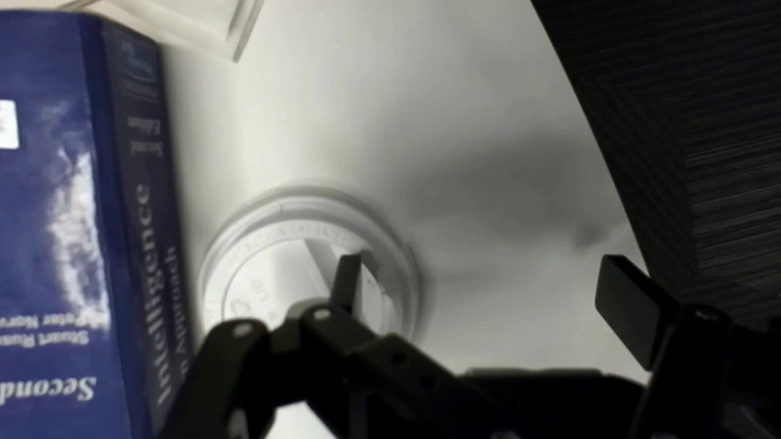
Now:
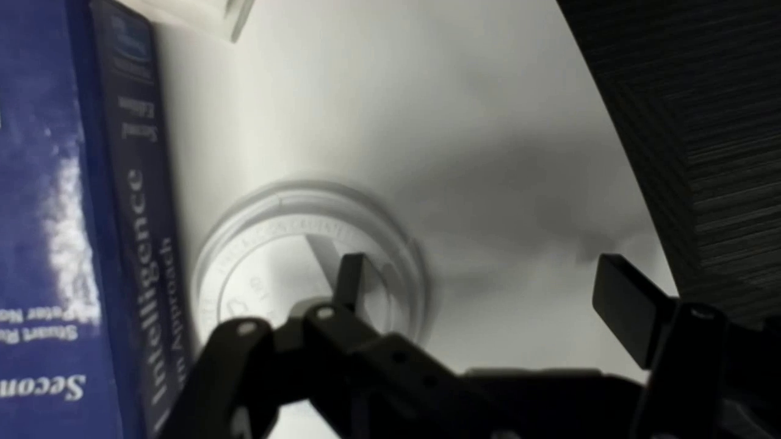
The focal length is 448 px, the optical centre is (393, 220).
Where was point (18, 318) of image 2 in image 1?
[34, 324]
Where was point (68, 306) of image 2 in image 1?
[80, 313]
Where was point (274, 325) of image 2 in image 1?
[271, 327]
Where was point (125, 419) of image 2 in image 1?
[133, 419]
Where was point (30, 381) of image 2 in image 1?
[45, 383]
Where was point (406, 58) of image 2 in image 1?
[399, 77]
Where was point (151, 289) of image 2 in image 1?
[157, 296]
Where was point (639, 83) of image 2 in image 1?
[638, 87]
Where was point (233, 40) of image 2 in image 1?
[235, 60]
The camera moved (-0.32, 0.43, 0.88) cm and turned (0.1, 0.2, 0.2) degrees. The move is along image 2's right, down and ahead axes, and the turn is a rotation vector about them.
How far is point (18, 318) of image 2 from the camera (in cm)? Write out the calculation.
Match in image 1: (34, 324)
Lens distortion: small
Without the rotation = (34, 324) rotated by (-0.1, -0.2, -0.2) degrees = (32, 326)
Parallax in x = 32 - 18 = 14 px
Pixels from centre = 32 - 393 = -361 px
Depth = (focal length * move right - pixels from centre * move ahead) / parallax = (448 * (-0.32) - (-361) * 0.88) / 14 = (-143.36 - (-317.68)) / 14 = 174.32 / 14 = 12.5 cm
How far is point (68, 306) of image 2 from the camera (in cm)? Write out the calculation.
Match in image 1: (80, 313)
Lens distortion: small
Without the rotation = (80, 313) rotated by (-0.1, -0.2, -0.2) degrees = (78, 315)
Parallax in x = 78 - 68 = 10 px
Pixels from centre = 78 - 393 = -315 px
Depth = (focal length * move right - pixels from centre * move ahead) / parallax = (448 * (-0.32) - (-315) * 0.88) / 10 = (-143.36 - (-277.2)) / 10 = 133.84 / 10 = 13.4 cm
